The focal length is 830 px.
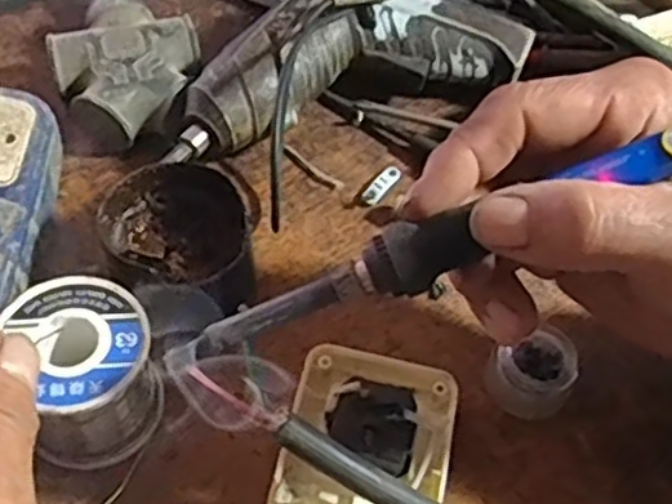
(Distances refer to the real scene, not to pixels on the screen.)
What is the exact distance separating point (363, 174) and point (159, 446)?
0.160 m

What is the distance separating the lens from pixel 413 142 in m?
0.403

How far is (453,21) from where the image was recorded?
40.8 cm

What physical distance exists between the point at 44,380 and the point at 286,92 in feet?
0.565

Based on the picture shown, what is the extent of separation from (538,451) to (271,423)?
114 mm

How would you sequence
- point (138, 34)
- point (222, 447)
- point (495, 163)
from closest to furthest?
point (495, 163)
point (222, 447)
point (138, 34)

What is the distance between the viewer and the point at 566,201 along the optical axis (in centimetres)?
22.0

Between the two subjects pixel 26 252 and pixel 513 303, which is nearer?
pixel 513 303

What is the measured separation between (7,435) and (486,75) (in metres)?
0.285

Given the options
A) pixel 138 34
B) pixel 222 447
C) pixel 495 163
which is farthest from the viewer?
pixel 138 34

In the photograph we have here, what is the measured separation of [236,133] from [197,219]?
0.047 m

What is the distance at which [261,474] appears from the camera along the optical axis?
304mm

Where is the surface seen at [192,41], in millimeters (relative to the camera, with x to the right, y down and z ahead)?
(-68, -100, 402)

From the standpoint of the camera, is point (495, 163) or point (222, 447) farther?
point (222, 447)

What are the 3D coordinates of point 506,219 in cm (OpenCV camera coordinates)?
(4.7, -0.9, 22.8)

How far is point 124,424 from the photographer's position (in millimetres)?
306

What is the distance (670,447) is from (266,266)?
0.595 ft

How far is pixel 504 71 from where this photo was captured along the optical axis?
0.408 meters

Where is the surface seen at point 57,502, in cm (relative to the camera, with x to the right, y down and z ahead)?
(-9.9, 8.9, 29.6)

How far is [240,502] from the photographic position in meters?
0.299

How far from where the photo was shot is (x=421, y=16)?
0.407 meters

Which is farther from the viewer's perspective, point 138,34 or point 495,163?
point 138,34

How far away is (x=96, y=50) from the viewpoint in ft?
1.274
